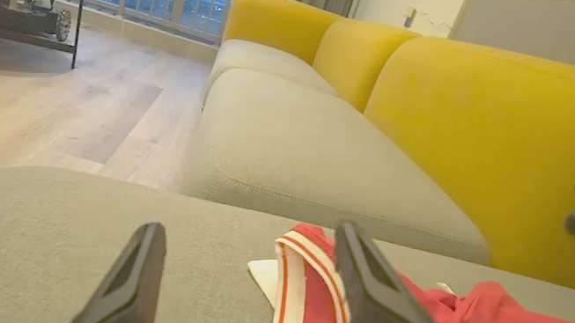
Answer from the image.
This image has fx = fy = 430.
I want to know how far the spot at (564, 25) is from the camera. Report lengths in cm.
Around 136.8 cm.
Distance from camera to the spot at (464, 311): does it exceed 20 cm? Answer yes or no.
Yes.
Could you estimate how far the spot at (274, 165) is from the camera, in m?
Around 0.759 m.
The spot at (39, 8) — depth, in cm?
Around 268.6 cm.
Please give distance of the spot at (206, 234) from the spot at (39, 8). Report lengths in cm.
Around 291.6 cm.
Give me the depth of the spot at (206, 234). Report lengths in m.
Around 0.425 m.
